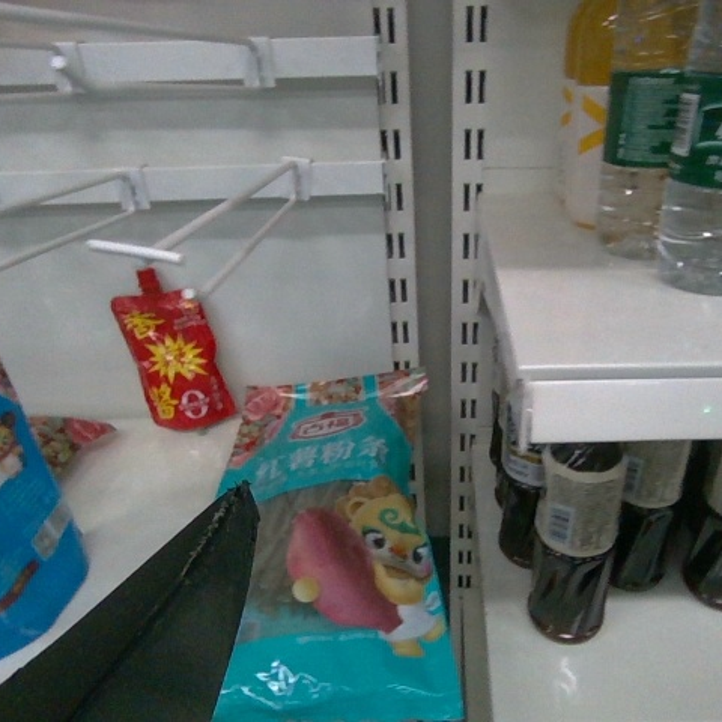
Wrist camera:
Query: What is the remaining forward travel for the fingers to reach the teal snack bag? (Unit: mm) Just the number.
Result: 238
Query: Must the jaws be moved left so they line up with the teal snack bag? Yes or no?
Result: Yes.
